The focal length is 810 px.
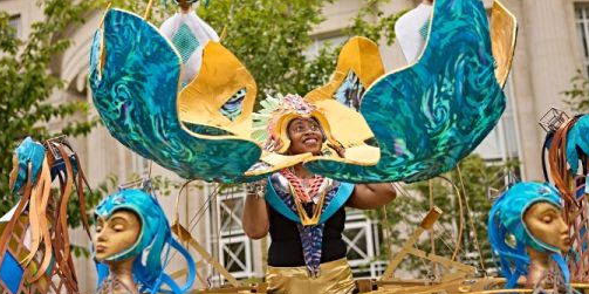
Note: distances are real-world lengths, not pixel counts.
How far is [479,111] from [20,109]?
24.1 feet

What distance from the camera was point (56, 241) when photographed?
3658mm

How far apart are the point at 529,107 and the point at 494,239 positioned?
9831mm

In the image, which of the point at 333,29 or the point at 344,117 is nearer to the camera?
the point at 344,117

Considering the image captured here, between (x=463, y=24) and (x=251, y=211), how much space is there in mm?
1412

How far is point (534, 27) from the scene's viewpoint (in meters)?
12.1

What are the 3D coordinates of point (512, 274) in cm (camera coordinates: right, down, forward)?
(76, 45, 284)

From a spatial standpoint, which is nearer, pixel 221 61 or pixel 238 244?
pixel 221 61

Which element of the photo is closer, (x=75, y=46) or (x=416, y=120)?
(x=416, y=120)

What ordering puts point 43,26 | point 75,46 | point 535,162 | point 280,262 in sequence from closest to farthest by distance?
point 280,262 → point 43,26 → point 535,162 → point 75,46

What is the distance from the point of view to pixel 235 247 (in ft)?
41.8

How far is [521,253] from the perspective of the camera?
2.77 metres

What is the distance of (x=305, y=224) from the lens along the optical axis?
3.60m

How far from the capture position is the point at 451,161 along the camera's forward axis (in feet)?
10.1

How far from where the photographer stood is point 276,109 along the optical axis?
3924 millimetres

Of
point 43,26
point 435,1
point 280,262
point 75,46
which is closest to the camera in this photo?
point 435,1

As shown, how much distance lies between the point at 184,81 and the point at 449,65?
5.46ft

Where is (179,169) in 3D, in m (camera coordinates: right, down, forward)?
(-0.45, 0.09, 3.19)

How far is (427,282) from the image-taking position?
12.8 feet

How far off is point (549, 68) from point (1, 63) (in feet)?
24.7

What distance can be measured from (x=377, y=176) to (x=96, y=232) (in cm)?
113

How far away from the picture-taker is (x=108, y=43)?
9.38 ft

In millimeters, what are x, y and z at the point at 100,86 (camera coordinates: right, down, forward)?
(-709, -222, 2945)
